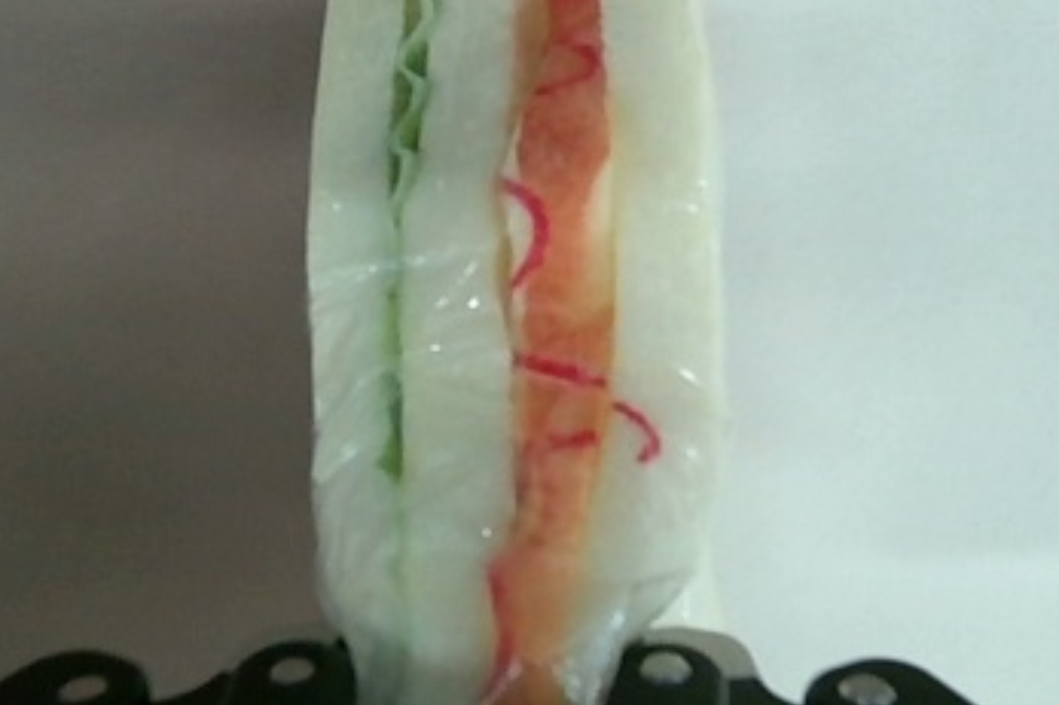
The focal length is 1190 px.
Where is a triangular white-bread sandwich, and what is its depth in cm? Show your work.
Location: (517, 288)
Opposite edges: (315, 382), (718, 371)
Apparent size = sqrt((718 - 315)**2 + (382 - 371)**2) = 403 px
True size ~ 4.7 cm
Depth = focal length * true size / apparent size = 1190 * 4.7 / 403 = 13.9 cm
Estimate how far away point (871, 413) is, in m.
0.295
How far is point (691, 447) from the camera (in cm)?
12.6
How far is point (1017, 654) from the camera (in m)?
0.308
